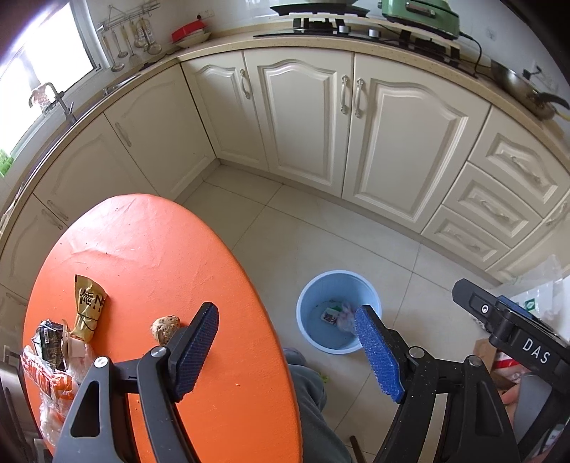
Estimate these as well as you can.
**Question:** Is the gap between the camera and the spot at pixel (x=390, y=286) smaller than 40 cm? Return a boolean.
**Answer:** False

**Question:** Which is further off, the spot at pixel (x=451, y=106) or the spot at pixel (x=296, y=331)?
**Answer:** The spot at pixel (x=296, y=331).

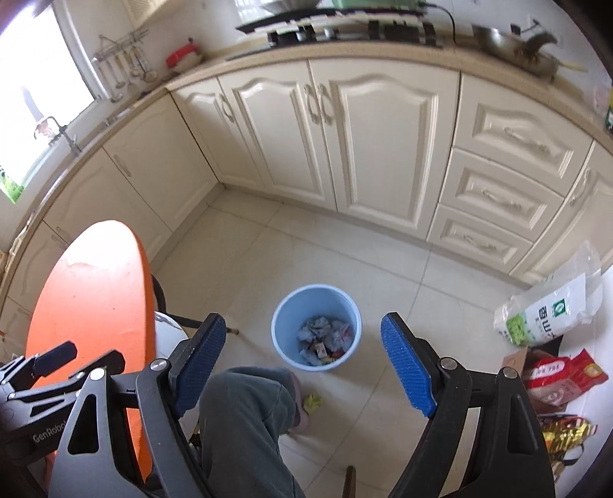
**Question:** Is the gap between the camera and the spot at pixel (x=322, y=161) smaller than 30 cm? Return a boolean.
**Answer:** False

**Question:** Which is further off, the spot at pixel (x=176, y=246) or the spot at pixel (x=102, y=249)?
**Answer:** The spot at pixel (x=176, y=246).

